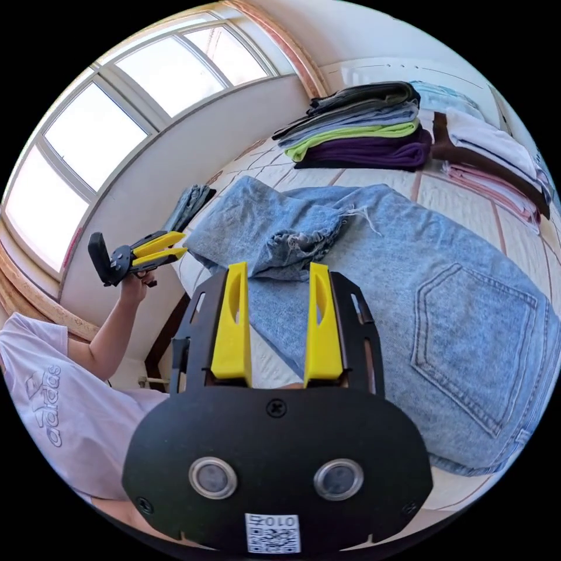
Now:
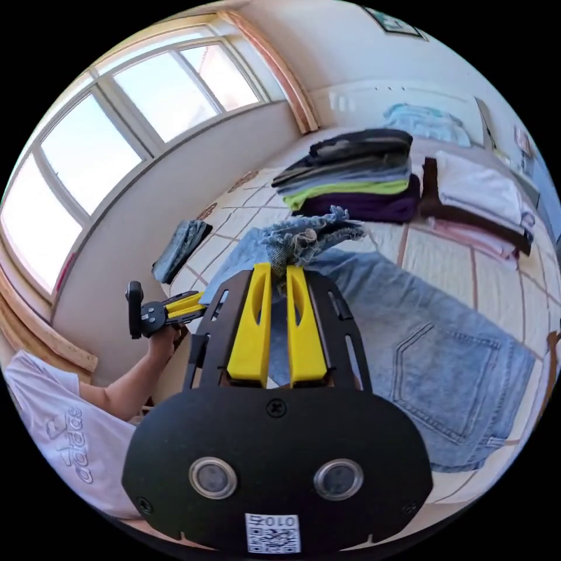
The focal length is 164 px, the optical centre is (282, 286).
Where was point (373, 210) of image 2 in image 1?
[381, 155]
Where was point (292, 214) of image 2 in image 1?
[294, 167]
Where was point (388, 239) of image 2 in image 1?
[399, 181]
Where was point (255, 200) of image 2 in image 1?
[260, 161]
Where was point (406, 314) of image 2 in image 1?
[426, 250]
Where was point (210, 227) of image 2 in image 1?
[214, 191]
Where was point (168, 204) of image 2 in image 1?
[173, 174]
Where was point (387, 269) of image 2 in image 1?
[398, 200]
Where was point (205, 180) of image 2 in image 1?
[211, 150]
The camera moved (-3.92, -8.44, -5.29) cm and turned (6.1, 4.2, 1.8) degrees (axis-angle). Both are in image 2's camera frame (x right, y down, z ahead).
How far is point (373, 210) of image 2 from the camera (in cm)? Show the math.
Match in image 1: (381, 155)
Lens distortion: too large to triangulate
Depth by eye ≈ 38.2 cm
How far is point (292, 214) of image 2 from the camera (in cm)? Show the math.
Match in image 1: (294, 167)
Lens distortion: too large to triangulate
Depth by eye ≈ 54.0 cm
